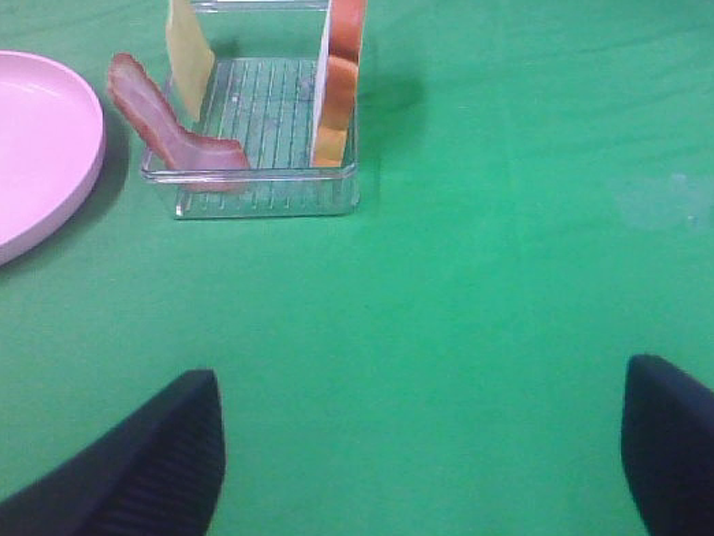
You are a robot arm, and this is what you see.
the bacon strip at (185, 151) depth - 47 cm.
the bacon strip at (185, 151) L/R - Left.
